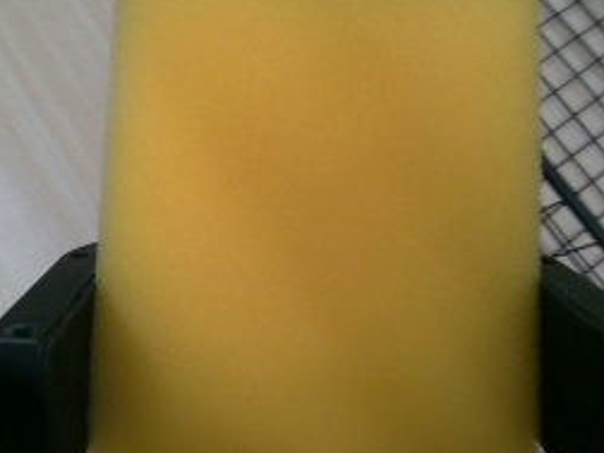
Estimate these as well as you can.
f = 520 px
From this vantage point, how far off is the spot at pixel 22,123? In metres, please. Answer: 0.197 metres
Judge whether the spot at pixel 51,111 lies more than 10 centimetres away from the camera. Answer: yep
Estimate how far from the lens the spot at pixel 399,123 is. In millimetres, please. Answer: 76 millimetres
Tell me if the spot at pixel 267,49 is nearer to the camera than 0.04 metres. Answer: nope
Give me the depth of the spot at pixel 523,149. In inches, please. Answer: 3.1 inches
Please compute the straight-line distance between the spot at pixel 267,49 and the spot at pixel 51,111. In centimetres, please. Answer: 15.8 centimetres
